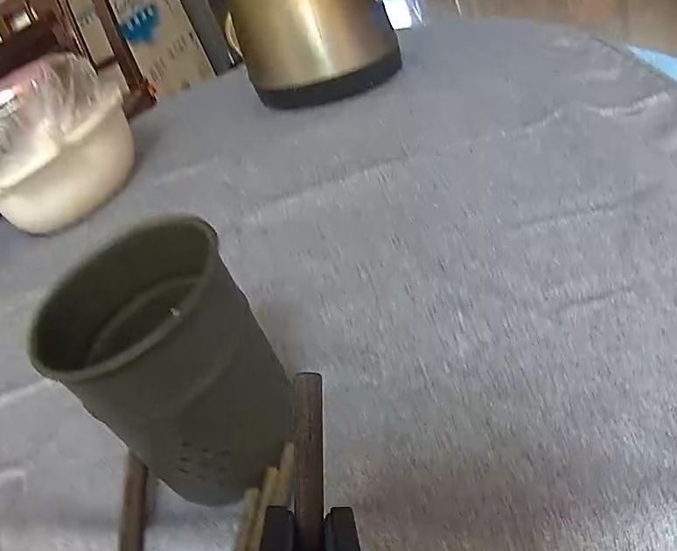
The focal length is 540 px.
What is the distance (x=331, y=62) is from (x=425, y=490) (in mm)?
416

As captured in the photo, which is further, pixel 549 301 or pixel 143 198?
pixel 143 198

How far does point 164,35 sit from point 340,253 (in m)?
2.23

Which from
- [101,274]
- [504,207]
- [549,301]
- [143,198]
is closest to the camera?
[101,274]

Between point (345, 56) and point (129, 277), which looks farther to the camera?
point (345, 56)

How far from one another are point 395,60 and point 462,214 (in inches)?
10.90

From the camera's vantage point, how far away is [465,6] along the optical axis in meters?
2.71

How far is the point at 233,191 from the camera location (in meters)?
0.44

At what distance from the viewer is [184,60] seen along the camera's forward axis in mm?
2280

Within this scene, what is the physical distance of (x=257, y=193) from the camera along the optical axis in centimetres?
42.3

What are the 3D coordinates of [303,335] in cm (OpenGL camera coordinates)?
(-1.9, -3.3, -28.9)

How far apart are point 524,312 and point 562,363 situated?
0.04 meters

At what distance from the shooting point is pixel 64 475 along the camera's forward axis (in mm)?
259

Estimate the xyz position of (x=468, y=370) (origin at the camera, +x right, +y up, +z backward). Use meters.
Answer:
(0.061, -0.043, -0.243)

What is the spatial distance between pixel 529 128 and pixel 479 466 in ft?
0.94

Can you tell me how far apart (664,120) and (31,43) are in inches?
35.51

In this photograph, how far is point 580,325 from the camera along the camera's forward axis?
0.804 feet

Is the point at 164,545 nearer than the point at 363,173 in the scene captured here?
Yes

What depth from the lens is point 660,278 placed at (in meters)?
0.25

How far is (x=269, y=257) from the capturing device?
35.2 cm

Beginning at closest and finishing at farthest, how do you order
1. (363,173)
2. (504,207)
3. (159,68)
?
(504,207) < (363,173) < (159,68)

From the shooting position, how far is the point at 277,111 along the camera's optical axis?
54.6cm

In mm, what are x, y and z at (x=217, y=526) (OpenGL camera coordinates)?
(-53, -110, -214)
